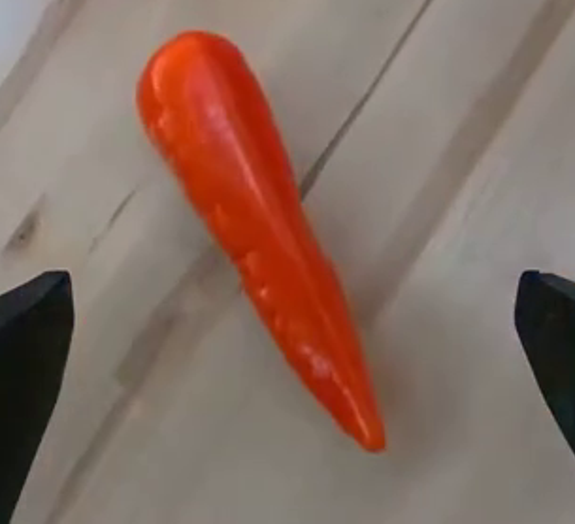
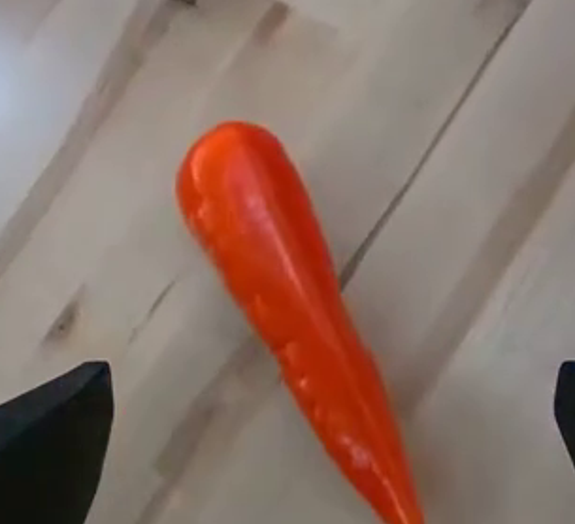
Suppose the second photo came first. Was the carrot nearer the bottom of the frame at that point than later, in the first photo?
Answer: yes
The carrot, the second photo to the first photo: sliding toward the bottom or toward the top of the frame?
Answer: toward the top
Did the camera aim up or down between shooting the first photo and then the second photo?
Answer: up
